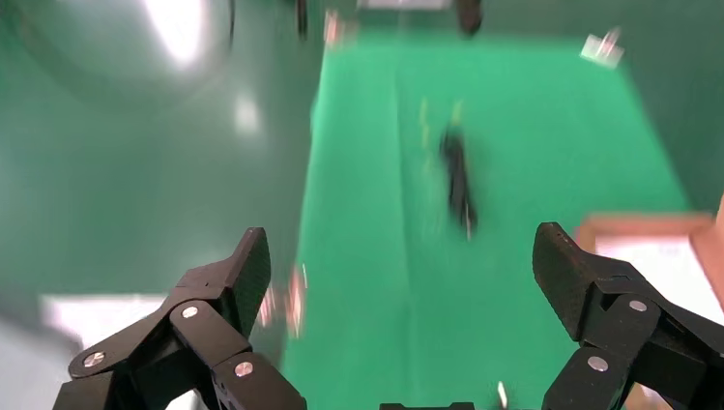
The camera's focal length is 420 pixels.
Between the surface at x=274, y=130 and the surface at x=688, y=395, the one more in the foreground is the surface at x=688, y=395.
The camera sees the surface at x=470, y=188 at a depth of 65.5 cm.
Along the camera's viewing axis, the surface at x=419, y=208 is 63.0 cm out.
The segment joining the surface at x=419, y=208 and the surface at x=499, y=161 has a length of 16.9 cm.
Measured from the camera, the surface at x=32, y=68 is 82.7 cm away.
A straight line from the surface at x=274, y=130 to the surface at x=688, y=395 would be 69.7 cm long.
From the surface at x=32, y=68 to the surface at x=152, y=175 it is 40.7 cm.
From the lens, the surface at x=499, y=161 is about 68.9 cm away.
